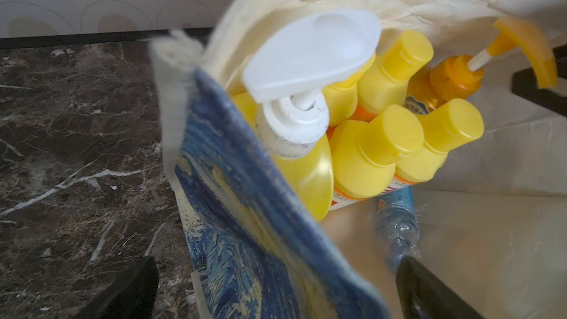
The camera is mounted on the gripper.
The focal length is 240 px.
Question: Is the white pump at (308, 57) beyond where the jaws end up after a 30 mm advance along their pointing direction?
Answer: No.

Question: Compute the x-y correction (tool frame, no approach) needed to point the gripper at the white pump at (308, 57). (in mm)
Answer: Right 9 mm, then up 75 mm.

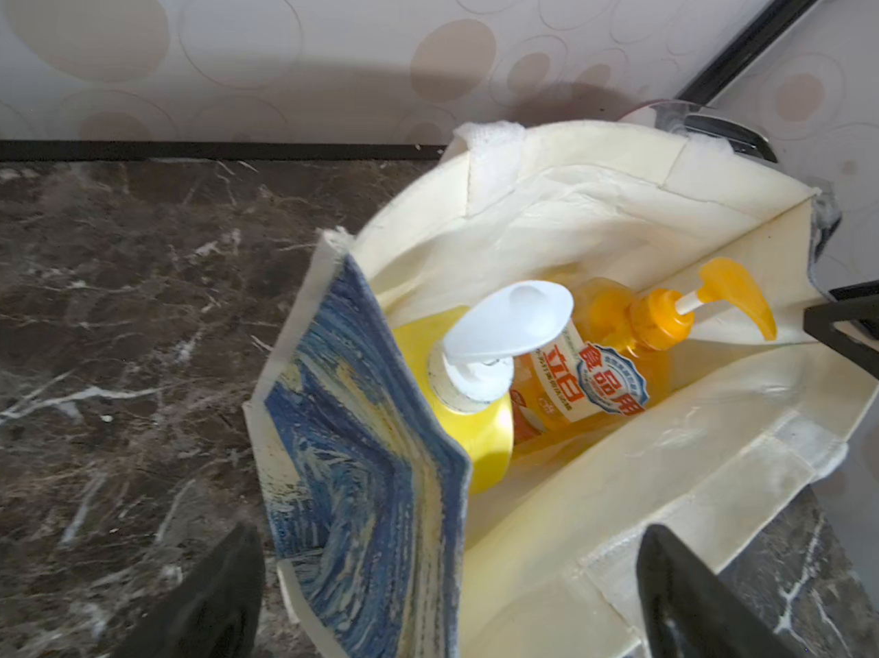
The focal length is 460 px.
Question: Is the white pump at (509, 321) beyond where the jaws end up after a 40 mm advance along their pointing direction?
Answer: Yes.

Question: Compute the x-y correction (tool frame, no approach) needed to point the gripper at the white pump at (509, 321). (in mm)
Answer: Right 20 mm, then up 8 mm.

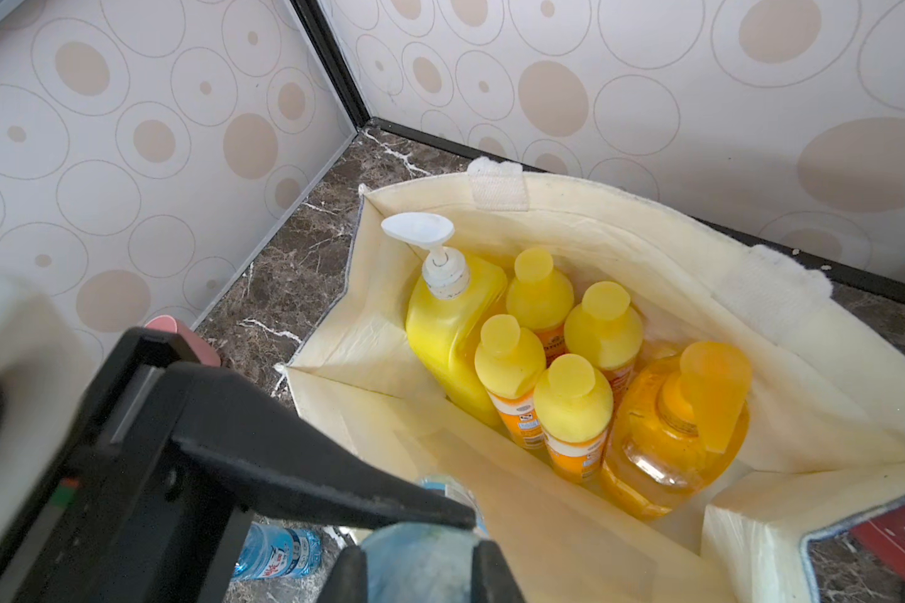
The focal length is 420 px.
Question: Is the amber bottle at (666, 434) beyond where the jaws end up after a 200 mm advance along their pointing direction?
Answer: No.

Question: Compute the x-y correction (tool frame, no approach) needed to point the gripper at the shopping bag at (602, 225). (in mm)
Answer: Right 117 mm, then up 20 mm.

